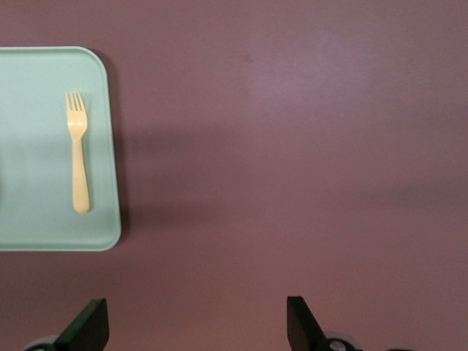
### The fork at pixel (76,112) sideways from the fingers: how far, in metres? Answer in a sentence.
Measured left/right from the fingertips, the fork sits 0.165 metres to the left.

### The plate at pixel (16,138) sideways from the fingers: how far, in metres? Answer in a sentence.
Measured left/right from the fingertips, the plate at pixel (16,138) sits 0.250 metres to the left.

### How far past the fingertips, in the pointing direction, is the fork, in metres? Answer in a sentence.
Along where the gripper points, the separation between its tips and the fork is 0.238 metres.

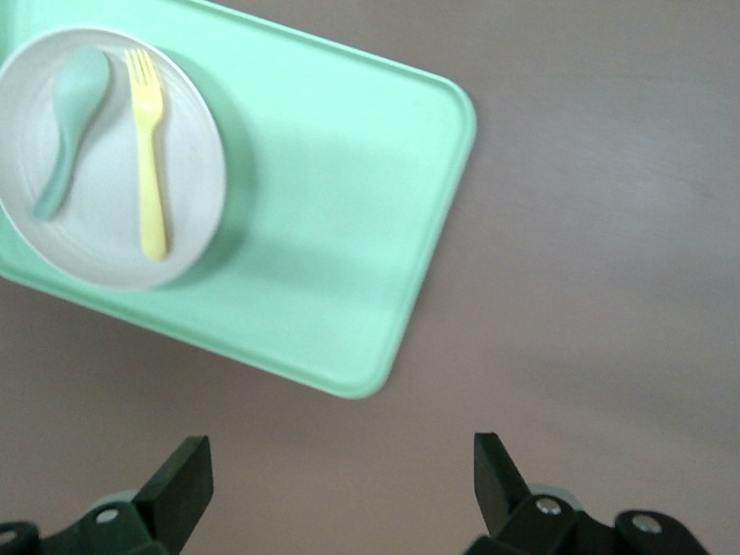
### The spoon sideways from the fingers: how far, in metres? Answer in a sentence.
Measured left/right from the fingertips, the spoon sits 0.203 metres to the left.

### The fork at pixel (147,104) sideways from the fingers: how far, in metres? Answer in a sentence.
Measured left/right from the fingertips, the fork sits 0.160 metres to the left.

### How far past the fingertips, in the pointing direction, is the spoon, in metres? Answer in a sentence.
Along where the gripper points, the separation between its tips and the spoon is 0.189 metres.

